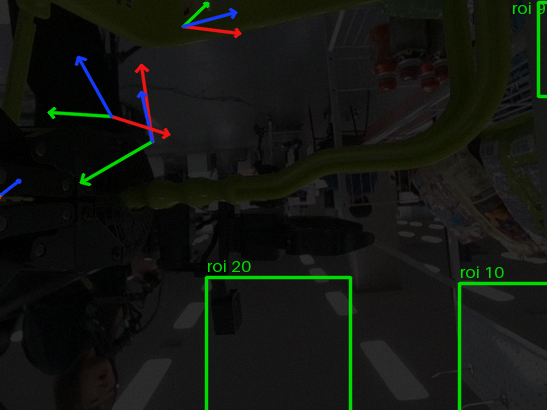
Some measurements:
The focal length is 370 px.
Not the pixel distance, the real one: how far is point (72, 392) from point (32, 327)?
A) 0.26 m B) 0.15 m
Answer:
A)
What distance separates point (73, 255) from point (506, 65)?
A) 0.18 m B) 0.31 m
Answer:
A)
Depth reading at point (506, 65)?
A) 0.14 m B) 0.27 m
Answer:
A)
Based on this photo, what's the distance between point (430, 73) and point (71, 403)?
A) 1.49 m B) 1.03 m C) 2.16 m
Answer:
A)
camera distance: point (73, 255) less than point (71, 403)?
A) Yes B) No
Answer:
A)
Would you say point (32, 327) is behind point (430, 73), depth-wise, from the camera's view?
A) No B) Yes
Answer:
B)
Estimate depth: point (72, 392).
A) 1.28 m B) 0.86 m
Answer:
A)
